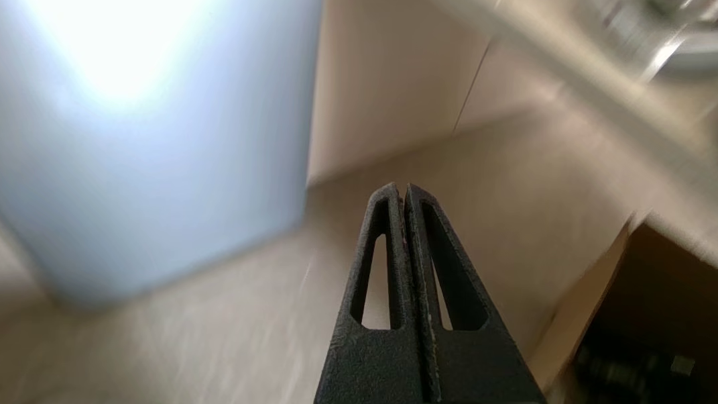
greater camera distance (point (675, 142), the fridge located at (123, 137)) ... the fridge located at (123, 137)
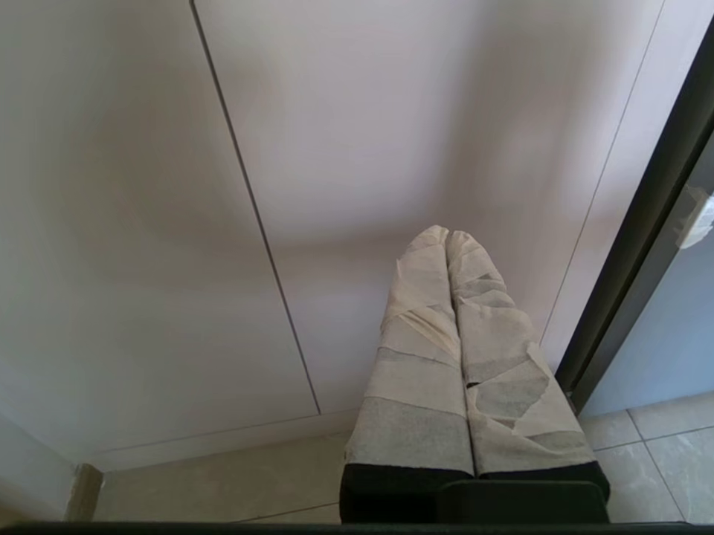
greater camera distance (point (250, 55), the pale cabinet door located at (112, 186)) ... the pale cabinet door located at (112, 186)
